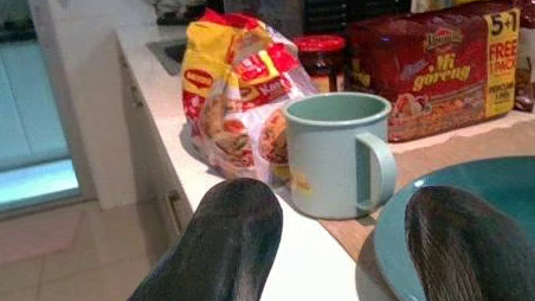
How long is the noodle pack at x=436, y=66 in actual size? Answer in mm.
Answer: 181 mm end to end.
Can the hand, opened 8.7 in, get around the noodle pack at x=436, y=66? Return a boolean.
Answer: True
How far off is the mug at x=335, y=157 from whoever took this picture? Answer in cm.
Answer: About 33.9 cm from the camera.
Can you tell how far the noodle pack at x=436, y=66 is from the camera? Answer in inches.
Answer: Approximately 19.0 in.
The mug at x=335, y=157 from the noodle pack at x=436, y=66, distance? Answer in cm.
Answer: 20.2 cm or so.
